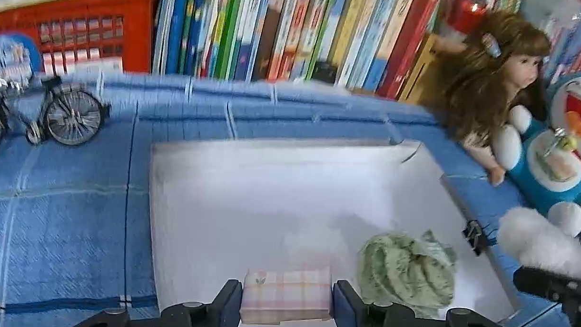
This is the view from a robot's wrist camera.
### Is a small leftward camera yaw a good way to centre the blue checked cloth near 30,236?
yes

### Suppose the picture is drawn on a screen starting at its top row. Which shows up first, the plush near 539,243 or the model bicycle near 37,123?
the model bicycle

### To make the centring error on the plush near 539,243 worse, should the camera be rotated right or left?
left

